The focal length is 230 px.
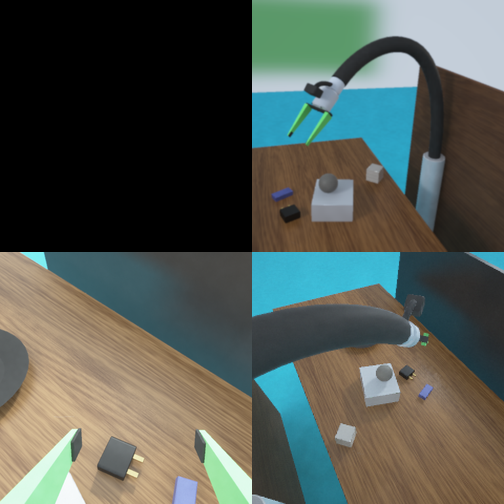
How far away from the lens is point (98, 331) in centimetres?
48.1

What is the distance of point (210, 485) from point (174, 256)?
452 millimetres

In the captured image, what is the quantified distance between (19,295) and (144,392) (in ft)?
1.205

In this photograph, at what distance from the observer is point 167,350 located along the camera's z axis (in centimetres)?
46.2

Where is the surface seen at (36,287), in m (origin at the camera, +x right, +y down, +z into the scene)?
(-0.209, -0.215, 0.553)

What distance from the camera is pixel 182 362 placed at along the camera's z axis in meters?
0.446

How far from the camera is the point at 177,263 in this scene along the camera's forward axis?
1.626 ft

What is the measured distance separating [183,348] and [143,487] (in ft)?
1.400

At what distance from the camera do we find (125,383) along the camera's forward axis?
0.412 metres

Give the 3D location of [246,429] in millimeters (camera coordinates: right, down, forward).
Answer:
(202, 87, 371)

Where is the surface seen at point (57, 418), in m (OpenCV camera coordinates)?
(-0.106, 0.064, 0.366)

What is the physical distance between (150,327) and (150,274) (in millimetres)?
157

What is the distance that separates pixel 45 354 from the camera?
43.9 centimetres

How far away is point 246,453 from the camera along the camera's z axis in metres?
0.348

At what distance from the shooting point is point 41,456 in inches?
13.06

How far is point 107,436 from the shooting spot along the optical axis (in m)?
0.353

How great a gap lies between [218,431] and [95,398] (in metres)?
0.211
